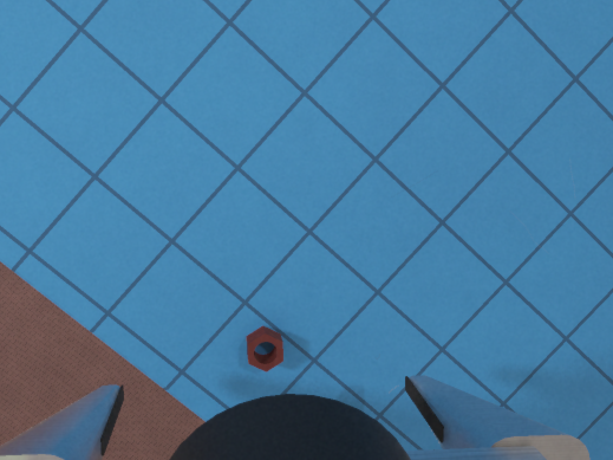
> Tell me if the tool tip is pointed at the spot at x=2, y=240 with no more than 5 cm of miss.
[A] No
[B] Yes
A
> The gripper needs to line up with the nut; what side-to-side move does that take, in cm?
0.3 cm right.
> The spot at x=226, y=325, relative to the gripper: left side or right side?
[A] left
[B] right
A
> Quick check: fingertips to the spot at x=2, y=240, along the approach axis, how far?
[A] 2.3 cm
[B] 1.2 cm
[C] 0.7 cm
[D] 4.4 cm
A
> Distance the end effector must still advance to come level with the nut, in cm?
2.2 cm.
